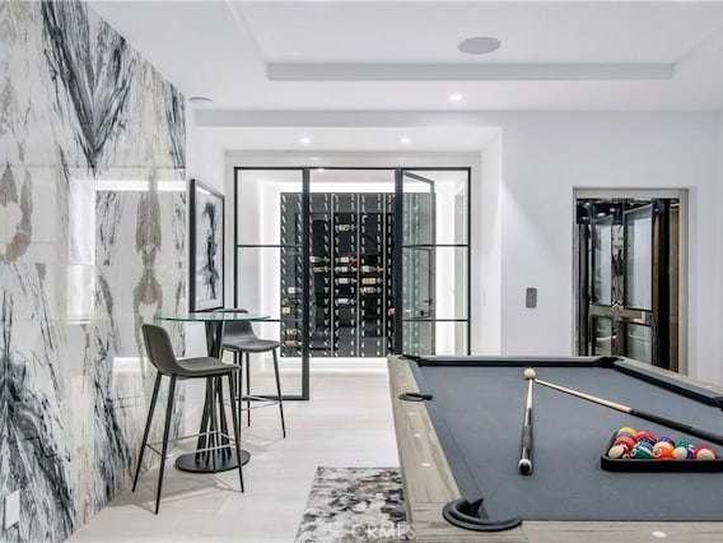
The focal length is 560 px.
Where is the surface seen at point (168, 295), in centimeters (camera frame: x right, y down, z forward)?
(-131, 16, 386)

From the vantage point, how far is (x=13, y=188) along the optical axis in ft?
7.21

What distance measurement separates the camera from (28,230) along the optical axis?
7.53 feet

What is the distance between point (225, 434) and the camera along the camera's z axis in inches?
142

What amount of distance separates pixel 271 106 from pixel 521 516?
13.0 feet

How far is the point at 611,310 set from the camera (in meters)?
4.74

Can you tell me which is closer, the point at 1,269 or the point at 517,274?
the point at 1,269

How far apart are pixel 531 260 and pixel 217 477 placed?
2.78 m

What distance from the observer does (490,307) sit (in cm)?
489

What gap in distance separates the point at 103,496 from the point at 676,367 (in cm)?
421

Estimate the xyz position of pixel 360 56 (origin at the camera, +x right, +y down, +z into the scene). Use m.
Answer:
(0.00, -1.39, 3.66)

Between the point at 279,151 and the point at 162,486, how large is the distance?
3390mm

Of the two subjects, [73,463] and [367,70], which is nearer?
[73,463]

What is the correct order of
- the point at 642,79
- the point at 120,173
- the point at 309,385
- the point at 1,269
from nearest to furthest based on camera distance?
the point at 1,269
the point at 120,173
the point at 642,79
the point at 309,385

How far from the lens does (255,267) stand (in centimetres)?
568

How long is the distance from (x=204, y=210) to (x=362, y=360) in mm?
2818

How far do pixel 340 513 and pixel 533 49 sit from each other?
9.65 feet

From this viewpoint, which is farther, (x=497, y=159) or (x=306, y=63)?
(x=497, y=159)

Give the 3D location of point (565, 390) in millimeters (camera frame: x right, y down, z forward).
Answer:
(836, 487, 2282)

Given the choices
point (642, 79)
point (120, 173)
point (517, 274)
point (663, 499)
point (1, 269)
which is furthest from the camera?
point (517, 274)

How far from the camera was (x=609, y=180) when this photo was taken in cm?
444

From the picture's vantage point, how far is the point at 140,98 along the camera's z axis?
3.39 m

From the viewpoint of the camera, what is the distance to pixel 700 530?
976 mm
